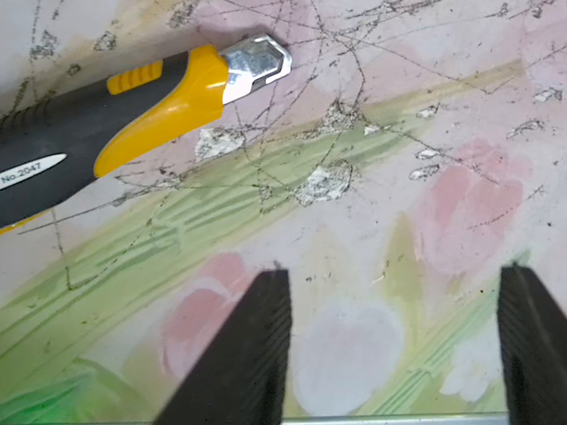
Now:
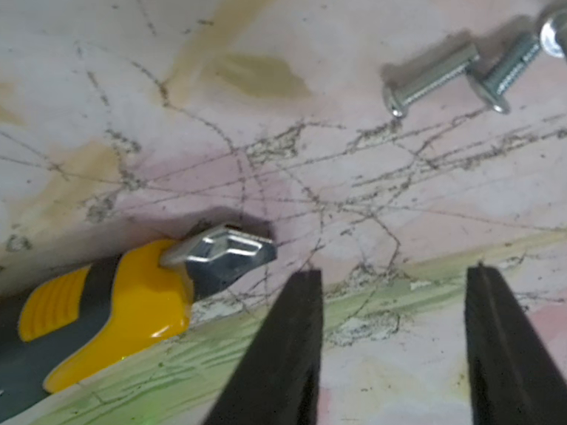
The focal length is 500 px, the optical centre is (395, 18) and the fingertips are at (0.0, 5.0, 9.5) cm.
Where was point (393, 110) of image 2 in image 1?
out of view
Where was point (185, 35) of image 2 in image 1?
out of view
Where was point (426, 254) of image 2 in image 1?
[380, 95]
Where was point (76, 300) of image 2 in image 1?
[159, 67]
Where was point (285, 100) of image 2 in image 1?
out of view
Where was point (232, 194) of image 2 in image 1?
[272, 13]
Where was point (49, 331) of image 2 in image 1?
[134, 86]
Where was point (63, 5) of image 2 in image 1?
out of view
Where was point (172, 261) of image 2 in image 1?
[227, 54]
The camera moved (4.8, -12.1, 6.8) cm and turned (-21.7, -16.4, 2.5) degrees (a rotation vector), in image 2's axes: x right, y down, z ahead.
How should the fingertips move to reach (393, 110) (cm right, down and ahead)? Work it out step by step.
In image 1: out of view, so can't triangulate
Depth ≈ 11.5 cm
Right of the camera = (x − centre x) × depth / focal length = (393 − 395) × 11.5 / 500 = 0.0 cm
Down from the camera = (y − centre y) × depth / focal length = (110 − 18) × 11.5 / 500 = 2.1 cm
From the fingertips = (right, down, depth) − fingertips = (0.0, 2.1, 11.5) − (0.0, 5.0, 9.5) = (0.0, -2.9, 2.0) cm
Between the fingers? no
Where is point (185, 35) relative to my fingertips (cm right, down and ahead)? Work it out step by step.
In image 1: out of view, so can't triangulate
Depth ≈ 10.0 cm
Right of the camera = (x − centre x) × depth / focal length = (185 − 395) × 10.0 / 500 = -4.2 cm
Down from the camera = (y − centre y) × depth / focal length = (35 − 18) × 10.0 / 500 = 0.3 cm
From the fingertips = (right, down, depth) − fingertips = (-4.2, 0.3, 10.0) − (0.0, 5.0, 9.5) = (-4.2, -4.7, 0.5) cm
Between the fingers? no
